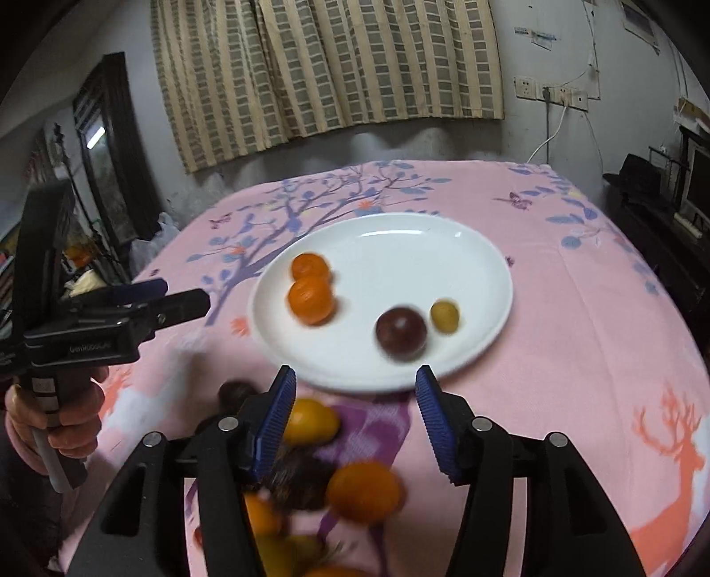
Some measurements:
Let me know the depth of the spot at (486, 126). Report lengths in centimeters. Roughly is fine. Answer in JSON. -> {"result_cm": 79}
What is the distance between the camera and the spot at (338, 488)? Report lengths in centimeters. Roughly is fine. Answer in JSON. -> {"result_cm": 13}
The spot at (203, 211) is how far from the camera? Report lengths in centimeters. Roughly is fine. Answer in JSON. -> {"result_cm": 106}
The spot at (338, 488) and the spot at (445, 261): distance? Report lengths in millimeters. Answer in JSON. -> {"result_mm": 243}
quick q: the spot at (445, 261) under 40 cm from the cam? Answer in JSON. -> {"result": true}
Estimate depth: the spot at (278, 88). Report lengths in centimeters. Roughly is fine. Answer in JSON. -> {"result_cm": 71}
